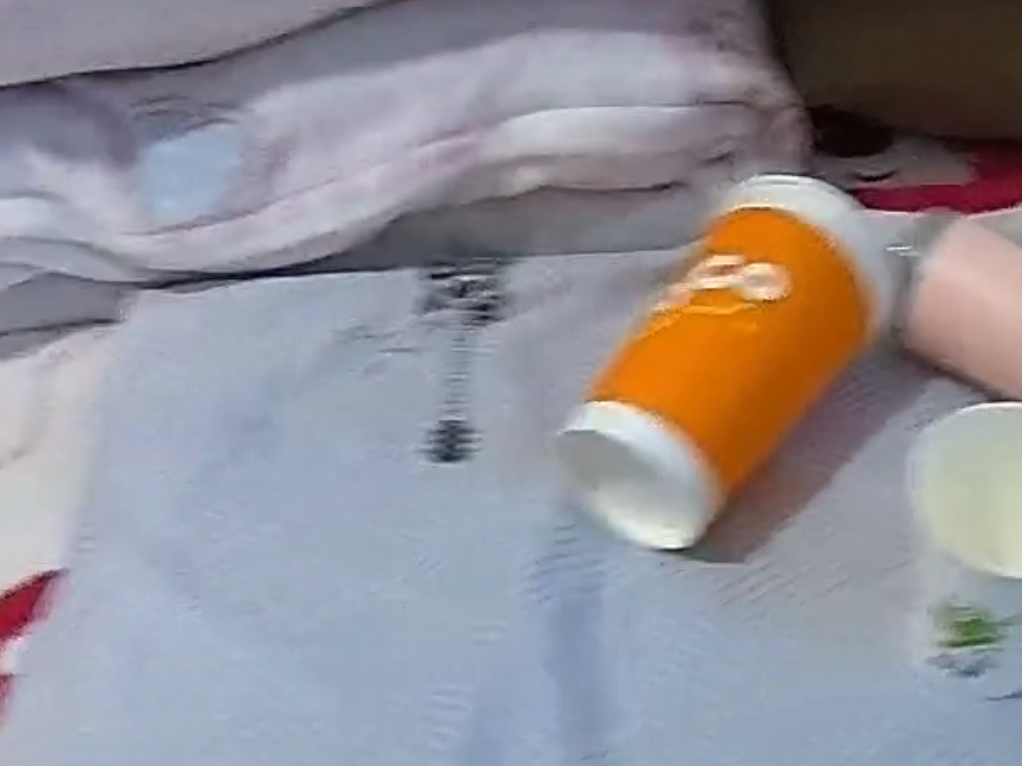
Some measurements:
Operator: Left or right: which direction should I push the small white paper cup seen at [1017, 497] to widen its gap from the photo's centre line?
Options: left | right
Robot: right
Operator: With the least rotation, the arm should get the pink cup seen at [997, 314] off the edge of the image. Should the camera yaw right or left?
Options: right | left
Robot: left
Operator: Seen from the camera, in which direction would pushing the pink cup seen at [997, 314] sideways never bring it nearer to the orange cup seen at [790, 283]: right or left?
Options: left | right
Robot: right
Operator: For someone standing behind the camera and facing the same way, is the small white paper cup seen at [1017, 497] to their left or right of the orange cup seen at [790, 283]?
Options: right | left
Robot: right
